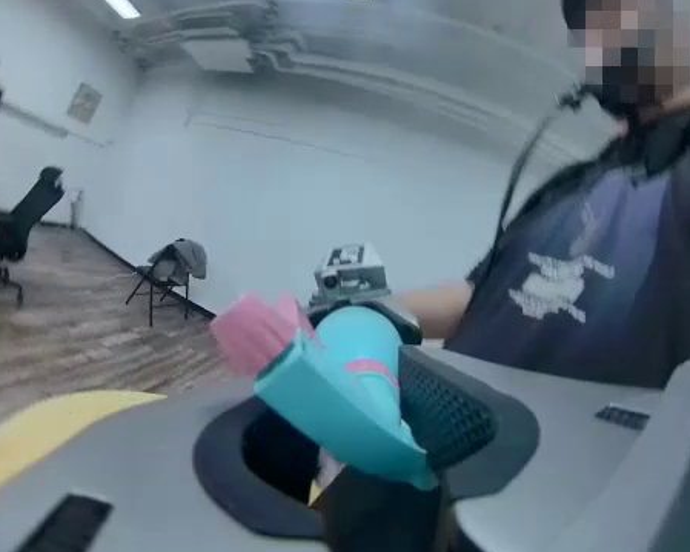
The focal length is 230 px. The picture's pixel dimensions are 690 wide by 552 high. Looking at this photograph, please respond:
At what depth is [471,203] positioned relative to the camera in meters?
2.312

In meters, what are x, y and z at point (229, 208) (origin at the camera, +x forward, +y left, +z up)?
(2.586, 1.401, 0.776)

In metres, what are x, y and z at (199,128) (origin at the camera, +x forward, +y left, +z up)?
(2.550, 2.079, 1.949)

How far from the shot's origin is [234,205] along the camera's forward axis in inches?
101.49

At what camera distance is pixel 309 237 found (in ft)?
8.267

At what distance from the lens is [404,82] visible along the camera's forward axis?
170.0 centimetres

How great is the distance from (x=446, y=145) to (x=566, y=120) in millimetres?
1602

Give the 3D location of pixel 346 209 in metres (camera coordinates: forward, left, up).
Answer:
(2.456, -0.011, 0.718)

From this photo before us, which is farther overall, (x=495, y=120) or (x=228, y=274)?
(x=228, y=274)

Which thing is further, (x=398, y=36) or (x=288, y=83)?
(x=288, y=83)

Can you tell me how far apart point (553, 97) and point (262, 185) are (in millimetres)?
3825

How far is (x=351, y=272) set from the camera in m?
0.310

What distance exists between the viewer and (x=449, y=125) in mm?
2234

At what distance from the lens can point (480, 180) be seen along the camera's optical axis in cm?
227.1

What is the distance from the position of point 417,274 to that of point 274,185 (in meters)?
1.909

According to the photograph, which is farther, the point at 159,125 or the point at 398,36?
the point at 159,125

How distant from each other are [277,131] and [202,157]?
3.615 ft

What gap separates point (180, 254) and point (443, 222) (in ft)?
8.817

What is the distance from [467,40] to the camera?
5.131 ft

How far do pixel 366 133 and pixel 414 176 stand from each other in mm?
760

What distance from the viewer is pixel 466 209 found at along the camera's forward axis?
232.5 cm
